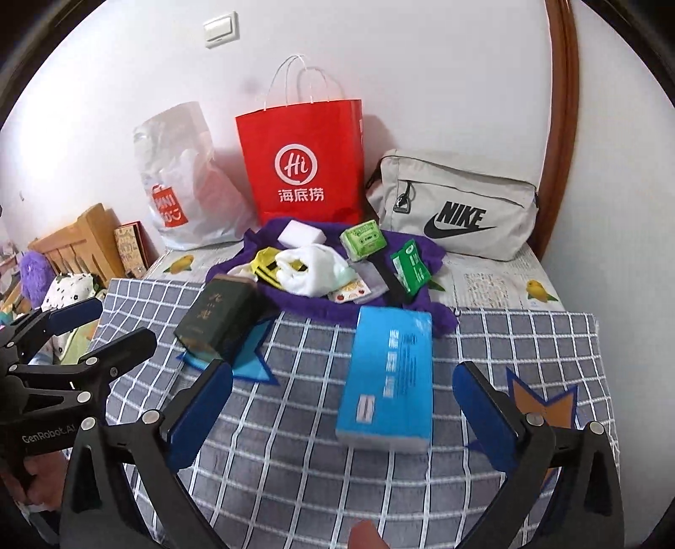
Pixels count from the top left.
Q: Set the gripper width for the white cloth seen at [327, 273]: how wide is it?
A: Around 0.109 meters, I'd say.
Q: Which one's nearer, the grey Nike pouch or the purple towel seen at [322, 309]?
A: The purple towel sits closer.
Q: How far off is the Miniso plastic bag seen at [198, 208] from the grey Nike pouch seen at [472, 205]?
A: ~0.531 meters
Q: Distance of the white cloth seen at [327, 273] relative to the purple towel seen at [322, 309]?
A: I'd say 0.058 meters.
